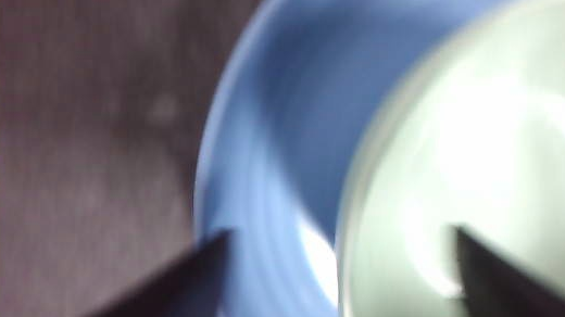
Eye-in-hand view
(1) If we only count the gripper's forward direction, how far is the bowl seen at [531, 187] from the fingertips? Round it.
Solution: 2 inches.
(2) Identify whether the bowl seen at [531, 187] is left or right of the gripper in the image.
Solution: Right.
